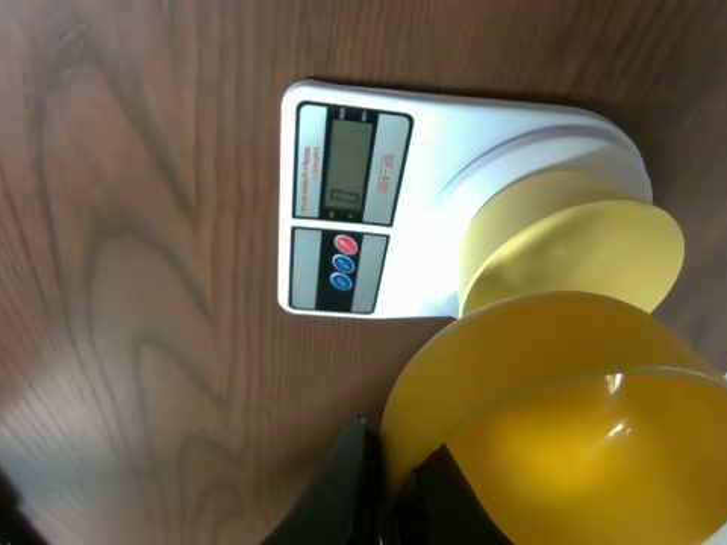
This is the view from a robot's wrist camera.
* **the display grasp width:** 2 centimetres
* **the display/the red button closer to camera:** the display
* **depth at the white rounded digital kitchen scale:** 28 centimetres
